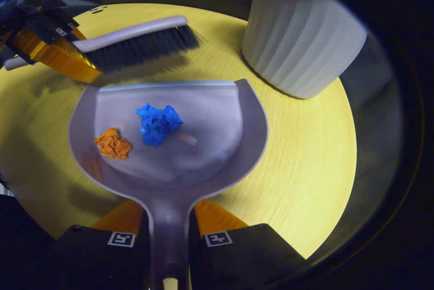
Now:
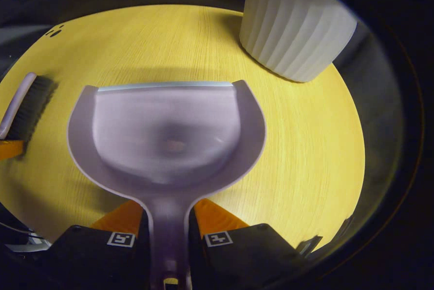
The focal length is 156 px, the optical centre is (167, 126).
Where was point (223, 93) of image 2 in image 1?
moved
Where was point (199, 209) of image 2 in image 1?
on the gripper
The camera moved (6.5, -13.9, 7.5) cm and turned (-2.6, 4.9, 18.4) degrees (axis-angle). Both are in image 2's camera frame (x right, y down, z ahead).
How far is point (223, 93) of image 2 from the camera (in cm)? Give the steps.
Match in image 1: it moved, so can't triangulate
Depth by eye ≈ 17.9 cm
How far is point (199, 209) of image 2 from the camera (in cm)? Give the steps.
Match in image 1: it moves with the camera, so can't triangulate
Depth by eye ≈ 10.0 cm
